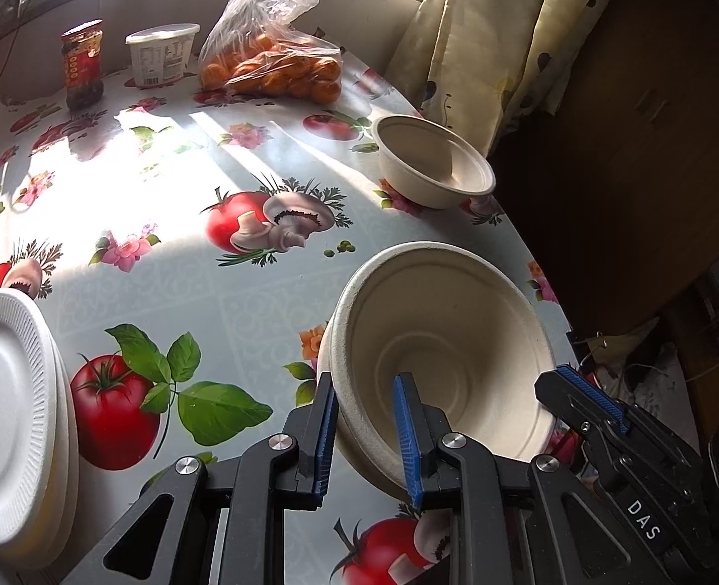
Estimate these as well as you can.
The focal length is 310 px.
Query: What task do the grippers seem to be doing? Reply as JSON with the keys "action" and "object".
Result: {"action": "picking up or stacking", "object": "bowls"}
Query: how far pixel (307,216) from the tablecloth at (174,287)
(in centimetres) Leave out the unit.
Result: 11.7
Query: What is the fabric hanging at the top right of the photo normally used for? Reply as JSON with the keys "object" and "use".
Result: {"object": "curtain", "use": "covering a window to block light or give privacy"}
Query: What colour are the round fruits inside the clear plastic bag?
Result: Orange
